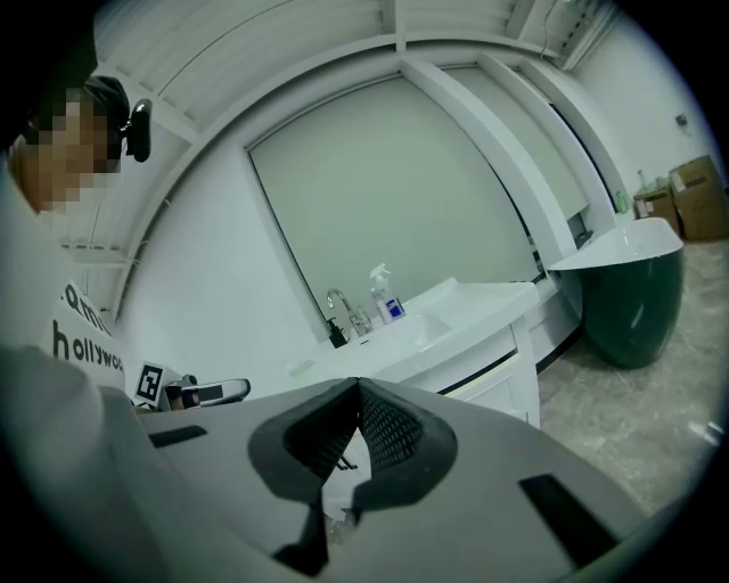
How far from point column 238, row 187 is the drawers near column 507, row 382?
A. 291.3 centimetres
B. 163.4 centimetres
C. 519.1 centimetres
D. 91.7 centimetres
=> B
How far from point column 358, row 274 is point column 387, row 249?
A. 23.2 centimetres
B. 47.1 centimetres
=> A
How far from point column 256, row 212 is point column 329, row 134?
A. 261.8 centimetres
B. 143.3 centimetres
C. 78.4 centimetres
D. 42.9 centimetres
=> C
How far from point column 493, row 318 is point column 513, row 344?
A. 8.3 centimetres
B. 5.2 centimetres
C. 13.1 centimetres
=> C
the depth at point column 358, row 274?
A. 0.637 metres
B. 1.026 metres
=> B
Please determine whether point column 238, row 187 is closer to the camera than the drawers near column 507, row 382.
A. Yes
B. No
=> B
